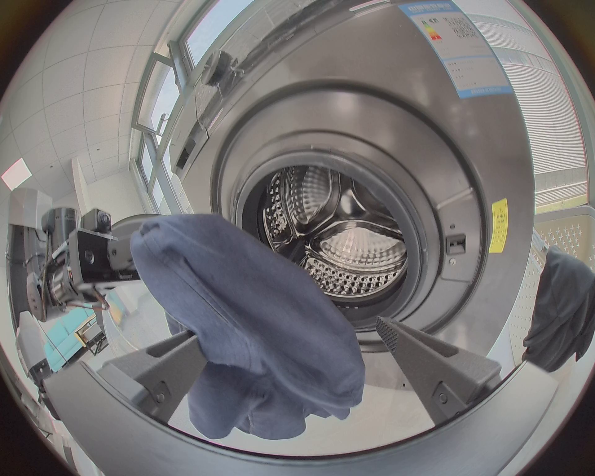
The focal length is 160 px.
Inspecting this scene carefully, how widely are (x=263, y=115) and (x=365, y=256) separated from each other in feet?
1.542

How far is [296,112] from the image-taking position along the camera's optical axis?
0.152 meters

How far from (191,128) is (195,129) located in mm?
12

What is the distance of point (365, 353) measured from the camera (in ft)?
0.895

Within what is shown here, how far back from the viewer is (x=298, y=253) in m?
0.556

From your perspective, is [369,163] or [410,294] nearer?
[369,163]

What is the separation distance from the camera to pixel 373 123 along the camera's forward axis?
0.121 metres

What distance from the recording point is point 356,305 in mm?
304

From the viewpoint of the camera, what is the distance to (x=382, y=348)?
0.242 meters

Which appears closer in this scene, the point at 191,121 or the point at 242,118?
the point at 242,118

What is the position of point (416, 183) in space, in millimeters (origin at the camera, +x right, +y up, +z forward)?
(113, 52, 128)

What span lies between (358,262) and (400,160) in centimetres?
42.5

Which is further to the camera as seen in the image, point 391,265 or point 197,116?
point 391,265

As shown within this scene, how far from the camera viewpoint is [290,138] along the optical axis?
172 millimetres

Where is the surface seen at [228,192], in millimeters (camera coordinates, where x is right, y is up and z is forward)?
(-126, 82, 274)

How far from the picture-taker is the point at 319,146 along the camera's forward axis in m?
0.158

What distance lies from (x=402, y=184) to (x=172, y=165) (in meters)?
0.471
